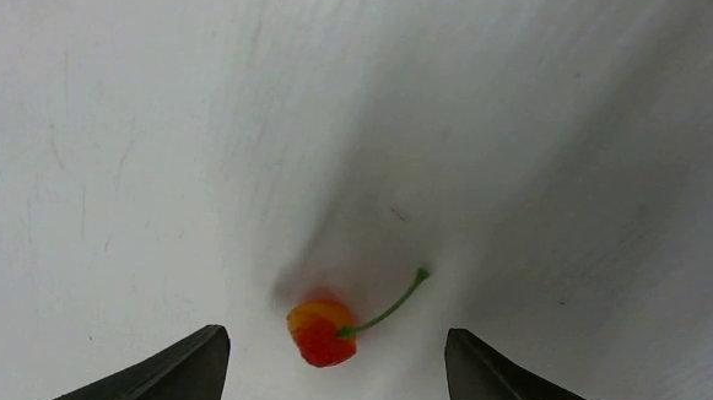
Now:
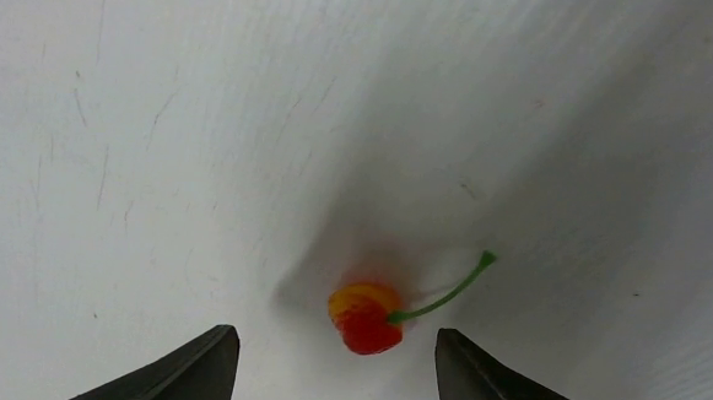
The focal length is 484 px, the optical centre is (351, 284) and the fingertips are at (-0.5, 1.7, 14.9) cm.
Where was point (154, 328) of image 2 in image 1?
[143, 347]
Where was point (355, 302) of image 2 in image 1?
[305, 319]
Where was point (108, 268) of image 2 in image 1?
[98, 293]
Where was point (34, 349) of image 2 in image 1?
[38, 370]
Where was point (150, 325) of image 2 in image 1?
[140, 345]
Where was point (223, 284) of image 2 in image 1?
[198, 305]
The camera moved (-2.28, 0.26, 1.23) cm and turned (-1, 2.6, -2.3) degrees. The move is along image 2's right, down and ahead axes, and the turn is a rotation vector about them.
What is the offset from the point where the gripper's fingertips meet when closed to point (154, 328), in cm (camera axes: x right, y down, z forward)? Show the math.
Match in image 1: (143, 347)
Lens distortion: small
With the camera's turn undone = (143, 347) rotated by (1, -2.6, 2.3) degrees = (115, 331)
Shift in x = 115 - 154 = -39 px
Pixels from centre = 115 - 351 = -236 px
Depth = (focal length * move right - pixels from centre * move ahead) / shift = (484 * (-2.28) - (-236) * 1.23) / (-39) = (-1103.52 - (-290.28)) / (-39) = -813.24 / (-39) = 20.9 cm
Right of the camera = (x - centre x) * depth / focal length = (154 - 351) * 20.9 / 484 = -8.5 cm
Down from the camera = (y - centre y) * depth / focal length = (328 - 284) * 20.9 / 484 = 1.9 cm
From the fingertips = (right, down, depth) - fingertips = (-8.5, 1.9, 20.9) - (-0.5, 1.7, 14.9) = (-8.0, 0.2, 6.0) cm
Between the fingers? no
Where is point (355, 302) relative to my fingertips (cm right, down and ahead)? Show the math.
Match in image 1: (305, 319)
Lens distortion: small
With the camera's turn undone = (305, 319) rotated by (1, -2.6, 2.3) degrees = (282, 308)
Shift in x = 282 - 355 = -73 px
Pixels from centre = 282 - 351 = -69 px
Depth = (focal length * move right - pixels from centre * move ahead) / shift = (484 * (-2.28) - (-69) * 1.23) / (-73) = (-1103.52 - (-84.87)) / (-73) = -1018.65 / (-73) = 14.0 cm
Right of the camera = (x - centre x) * depth / focal length = (355 - 351) * 14.0 / 484 = 0.1 cm
Down from the camera = (y - centre y) * depth / focal length = (302 - 284) * 14.0 / 484 = 0.5 cm
From the fingertips = (right, down, depth) - fingertips = (0.1, 0.5, 14.0) - (-0.5, 1.7, 14.9) = (0.6, -1.2, -0.9) cm
Between the fingers? maybe
